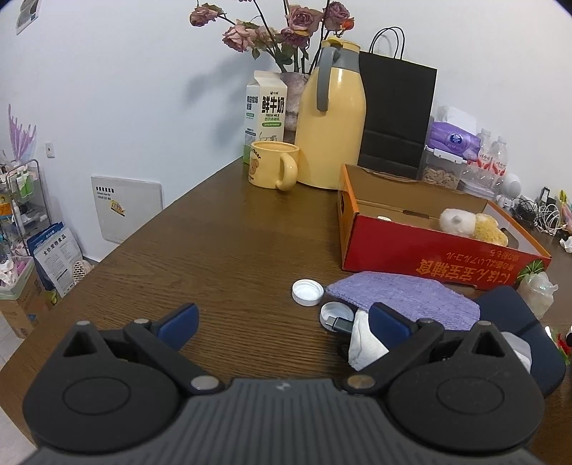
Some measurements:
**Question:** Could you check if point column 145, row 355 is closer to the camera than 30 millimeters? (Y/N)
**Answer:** N.

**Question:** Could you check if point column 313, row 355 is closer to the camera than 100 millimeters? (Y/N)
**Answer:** N.

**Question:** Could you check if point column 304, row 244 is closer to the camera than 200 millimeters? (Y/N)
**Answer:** N.

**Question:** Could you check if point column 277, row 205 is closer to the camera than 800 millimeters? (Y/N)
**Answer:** Y.

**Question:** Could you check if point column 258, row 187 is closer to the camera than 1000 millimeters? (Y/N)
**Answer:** Y.

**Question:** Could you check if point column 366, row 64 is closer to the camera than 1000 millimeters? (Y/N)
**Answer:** Y.

